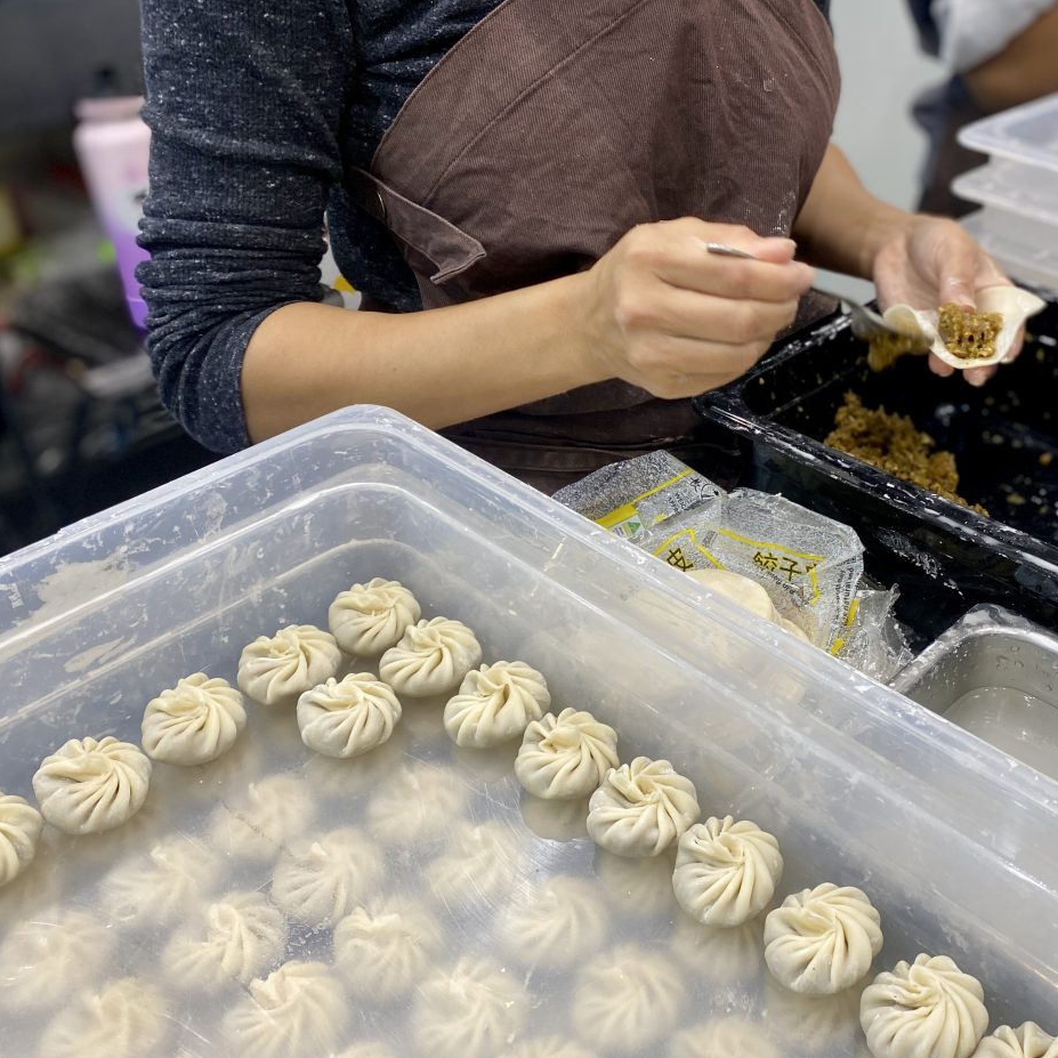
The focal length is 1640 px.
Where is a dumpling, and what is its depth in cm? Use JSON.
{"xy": [287, 1017], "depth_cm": 58.7}
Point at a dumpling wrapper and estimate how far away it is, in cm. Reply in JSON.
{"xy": [984, 303], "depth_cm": 84.3}
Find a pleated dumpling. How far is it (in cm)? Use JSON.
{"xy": [922, 1016], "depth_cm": 56.6}
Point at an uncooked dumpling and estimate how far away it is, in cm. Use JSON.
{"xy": [104, 1034], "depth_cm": 58.1}
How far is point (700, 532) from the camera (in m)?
0.744
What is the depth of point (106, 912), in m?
0.620
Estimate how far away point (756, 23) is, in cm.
76.2
